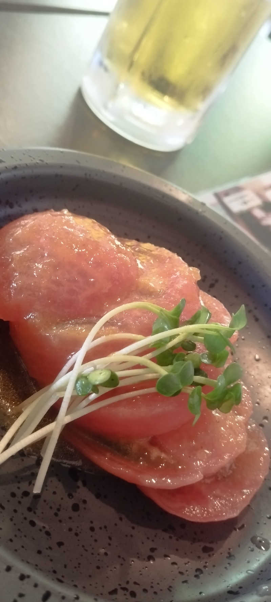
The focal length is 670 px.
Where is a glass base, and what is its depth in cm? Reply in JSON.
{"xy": [135, 111], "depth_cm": 37.5}
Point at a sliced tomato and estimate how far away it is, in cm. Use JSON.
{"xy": [169, 450], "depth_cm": 24.8}
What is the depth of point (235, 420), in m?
0.261
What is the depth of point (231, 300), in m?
0.322
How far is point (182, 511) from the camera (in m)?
0.240
